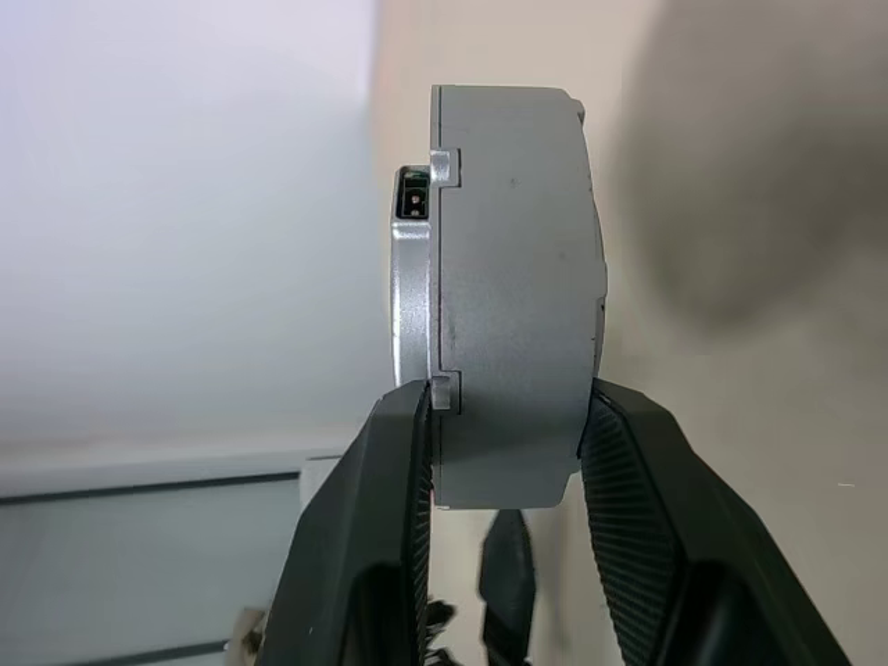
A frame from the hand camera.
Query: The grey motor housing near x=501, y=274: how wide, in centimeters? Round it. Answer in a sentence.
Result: The estimated width of the grey motor housing near x=501, y=274 is 4 centimeters.
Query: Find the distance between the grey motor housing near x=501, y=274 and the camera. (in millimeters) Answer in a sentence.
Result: The camera sees the grey motor housing near x=501, y=274 at a depth of 86 millimeters.
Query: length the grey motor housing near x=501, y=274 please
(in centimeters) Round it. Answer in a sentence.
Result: The physical length of the grey motor housing near x=501, y=274 comes to roughly 8 centimeters.
